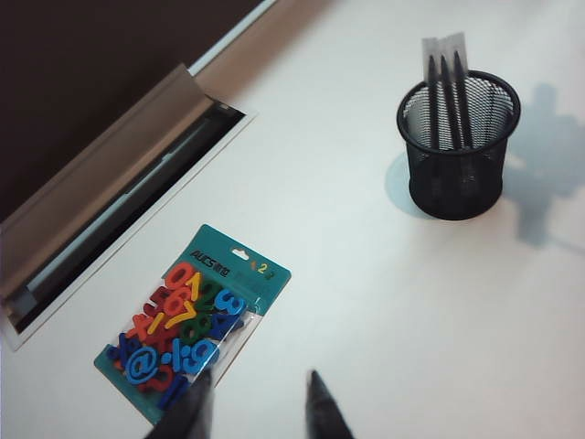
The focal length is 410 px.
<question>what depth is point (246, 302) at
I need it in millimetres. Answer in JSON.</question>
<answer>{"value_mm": 399}</answer>
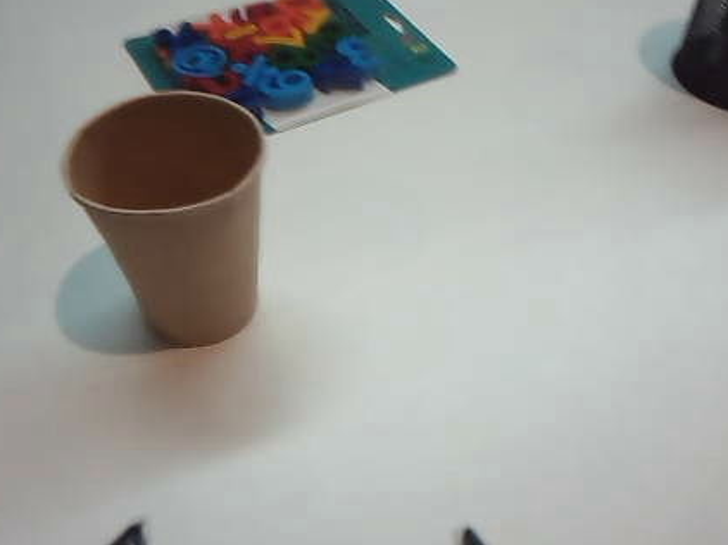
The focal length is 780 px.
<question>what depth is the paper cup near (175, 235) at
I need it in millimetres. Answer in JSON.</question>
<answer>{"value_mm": 289}</answer>
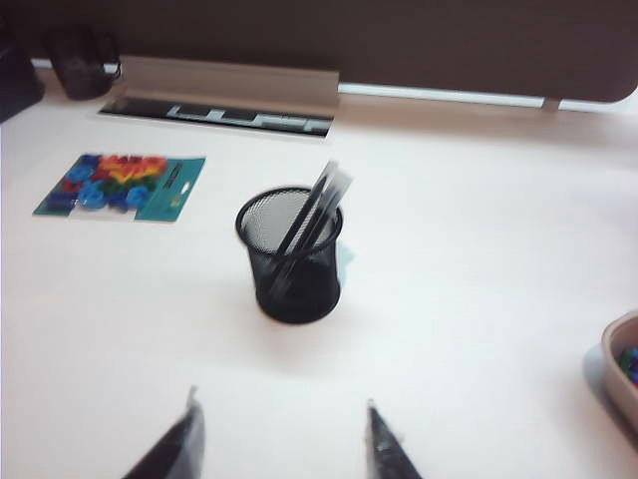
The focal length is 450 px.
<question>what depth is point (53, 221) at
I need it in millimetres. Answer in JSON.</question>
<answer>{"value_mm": 535}</answer>
